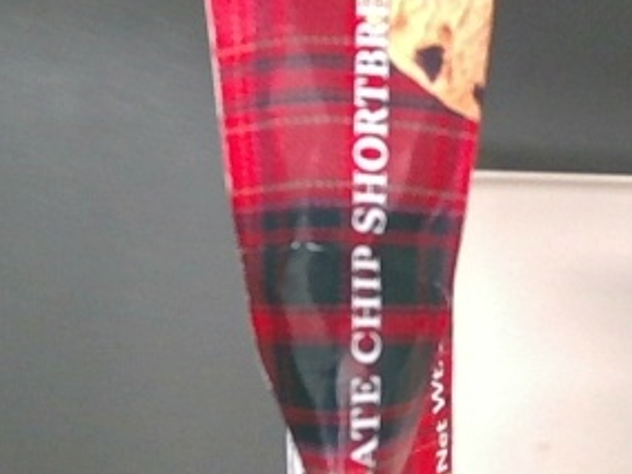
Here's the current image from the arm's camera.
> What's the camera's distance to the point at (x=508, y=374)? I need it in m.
That's 0.395 m.
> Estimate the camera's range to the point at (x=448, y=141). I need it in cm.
11.1 cm.
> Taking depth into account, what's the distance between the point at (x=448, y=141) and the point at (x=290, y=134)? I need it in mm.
It's about 20 mm.
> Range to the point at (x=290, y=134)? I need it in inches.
4.3 in.
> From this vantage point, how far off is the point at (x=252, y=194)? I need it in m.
Estimated at 0.111 m.
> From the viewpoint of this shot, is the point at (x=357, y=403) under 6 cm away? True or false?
False
